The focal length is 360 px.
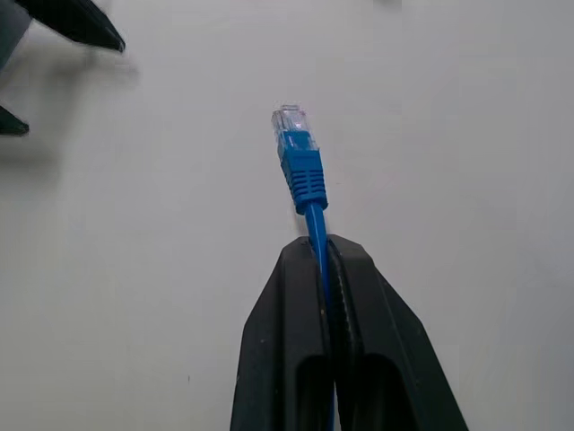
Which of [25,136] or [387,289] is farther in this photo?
[25,136]

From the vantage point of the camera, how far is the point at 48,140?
179 mm

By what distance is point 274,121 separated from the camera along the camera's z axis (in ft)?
0.47

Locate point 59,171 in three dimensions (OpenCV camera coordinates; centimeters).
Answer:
(-10.7, -2.2, 16.8)

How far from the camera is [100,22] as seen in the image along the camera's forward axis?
189 mm

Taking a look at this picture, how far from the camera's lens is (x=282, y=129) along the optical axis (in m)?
0.13

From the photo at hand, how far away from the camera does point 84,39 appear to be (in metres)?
0.20

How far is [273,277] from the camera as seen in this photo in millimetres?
76

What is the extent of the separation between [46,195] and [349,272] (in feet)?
0.49

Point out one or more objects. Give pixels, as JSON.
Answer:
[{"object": "blue cable", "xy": [304, 175]}]

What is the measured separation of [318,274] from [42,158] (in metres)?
0.16

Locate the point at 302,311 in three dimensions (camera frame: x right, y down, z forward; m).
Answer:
(0.004, 0.017, 0.064)

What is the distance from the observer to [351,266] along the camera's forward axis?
7.6 cm

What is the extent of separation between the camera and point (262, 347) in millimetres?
62

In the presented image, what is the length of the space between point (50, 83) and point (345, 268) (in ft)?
0.70

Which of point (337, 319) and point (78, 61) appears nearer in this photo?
point (337, 319)

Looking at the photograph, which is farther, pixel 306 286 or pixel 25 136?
pixel 25 136
